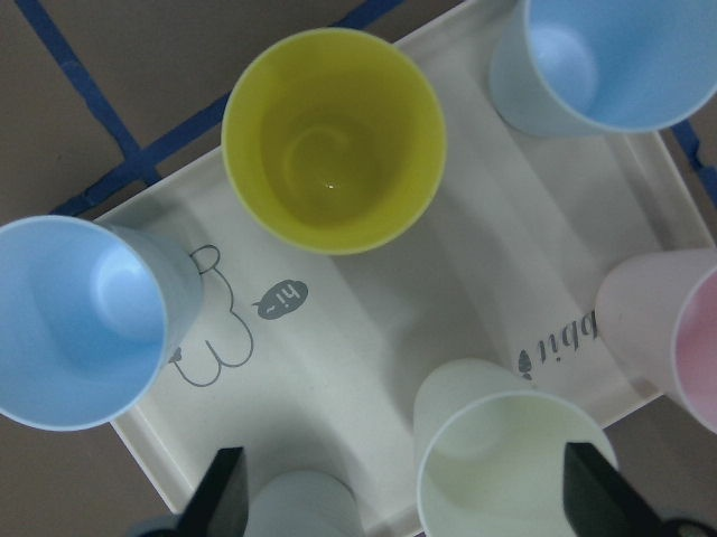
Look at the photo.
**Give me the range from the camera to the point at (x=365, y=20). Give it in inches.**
9.9in

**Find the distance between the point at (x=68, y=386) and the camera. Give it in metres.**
0.195m

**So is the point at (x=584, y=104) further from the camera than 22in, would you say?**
No

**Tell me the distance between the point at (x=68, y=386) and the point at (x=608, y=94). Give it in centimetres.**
26.3cm

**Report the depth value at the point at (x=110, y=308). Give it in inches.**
10.2in

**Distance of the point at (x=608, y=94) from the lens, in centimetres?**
24.2cm

